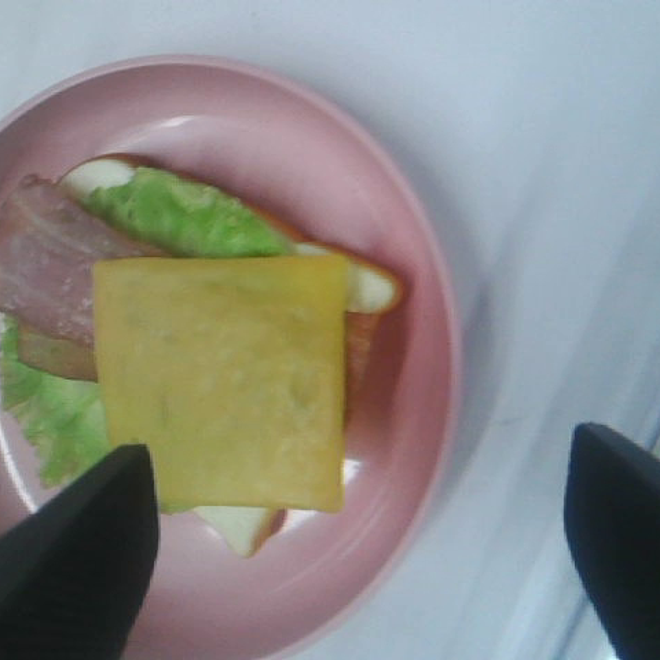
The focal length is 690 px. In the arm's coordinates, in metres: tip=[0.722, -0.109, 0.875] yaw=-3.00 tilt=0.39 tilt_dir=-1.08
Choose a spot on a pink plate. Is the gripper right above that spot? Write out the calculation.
Pink plate: pixel (227, 123)
Spot straight below the gripper: (388, 394)
Gap right in the image ≈ -0.058 m
Gap up in the image ≈ 0.095 m
Image right, in the arm's axes = (cos(yaw), sin(yaw)) = (cos(-3.00), sin(-3.00)) = (-0.990, -0.141)
Image up, in the arm's axes = (-sin(yaw), cos(yaw)) = (0.141, -0.990)
Move = gap right × image right + gap up × image up = -0.058 × (-0.990, -0.141) + 0.095 × (0.141, -0.990) = (0.071, -0.086) m
Goal = tip + move = (0.722, -0.109) + (0.071, -0.086) = (0.793, -0.195) m
Length of the move = √(0.071² + (-0.086)²) = 0.112 m
Lined up (within 0.02 m)? 0.112 ≥ 0.02, so no
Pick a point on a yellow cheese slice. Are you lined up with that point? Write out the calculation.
Yellow cheese slice: pixel (220, 351)
Spot straight below the gripper: (388, 394)
Gap right in the image ≈ -0.052 m
Gap up in the image ≈ 0.016 m
Image right, in the arm's axes = (cos(yaw), sin(yaw)) = (cos(-3.00), sin(-3.00)) = (-0.990, -0.141)
Image up, in the arm's axes = (-sin(yaw), cos(yaw)) = (0.141, -0.990)
Move = gap right × image right + gap up × image up = -0.052 × (-0.990, -0.141) + 0.016 × (0.141, -0.990) = (0.054, -0.009) m
Goal = tip + move = (0.722, -0.109) + (0.054, -0.009) = (0.776, -0.118) m
Length of the move = √(0.054² + (-0.009)²) = 0.055 m
Lined up (within 0.02 m)? 0.055 ≥ 0.02, so no
